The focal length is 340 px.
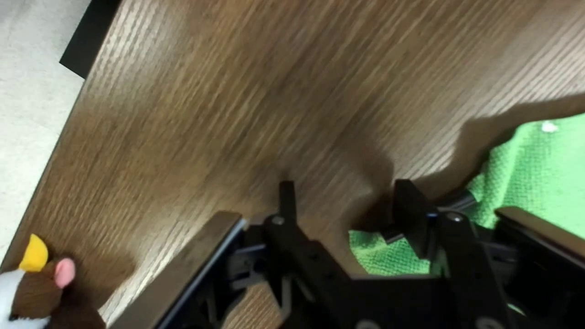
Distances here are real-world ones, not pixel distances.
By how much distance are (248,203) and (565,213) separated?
0.529 feet

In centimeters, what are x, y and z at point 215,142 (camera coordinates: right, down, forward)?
(-3.7, -1.1, 15.8)

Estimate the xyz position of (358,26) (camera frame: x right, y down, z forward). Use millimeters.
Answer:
(27, -58, 141)

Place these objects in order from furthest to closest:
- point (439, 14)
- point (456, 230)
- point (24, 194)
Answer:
point (24, 194) → point (439, 14) → point (456, 230)

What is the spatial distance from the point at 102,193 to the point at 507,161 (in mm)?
197

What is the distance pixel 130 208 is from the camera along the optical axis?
17.0 centimetres

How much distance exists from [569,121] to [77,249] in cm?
25.0

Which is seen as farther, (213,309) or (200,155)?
(200,155)

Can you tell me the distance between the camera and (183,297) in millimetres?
89

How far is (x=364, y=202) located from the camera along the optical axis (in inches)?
7.00

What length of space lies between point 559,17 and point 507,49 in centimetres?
2.3

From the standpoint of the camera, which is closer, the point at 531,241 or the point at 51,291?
the point at 531,241

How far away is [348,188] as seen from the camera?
17.4 cm

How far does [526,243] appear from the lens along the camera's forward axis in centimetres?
11.3

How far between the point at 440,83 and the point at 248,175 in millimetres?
100

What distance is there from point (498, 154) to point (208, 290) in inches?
5.65

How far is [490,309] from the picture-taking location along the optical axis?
75mm

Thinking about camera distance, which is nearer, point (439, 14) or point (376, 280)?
point (376, 280)

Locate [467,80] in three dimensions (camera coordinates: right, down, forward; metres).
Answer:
(0.080, -0.039, 0.153)

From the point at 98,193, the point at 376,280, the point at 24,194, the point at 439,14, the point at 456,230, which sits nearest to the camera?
the point at 376,280

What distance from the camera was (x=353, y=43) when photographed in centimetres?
14.3

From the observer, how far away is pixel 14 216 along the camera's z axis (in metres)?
0.933

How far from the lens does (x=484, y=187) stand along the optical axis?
0.546 ft
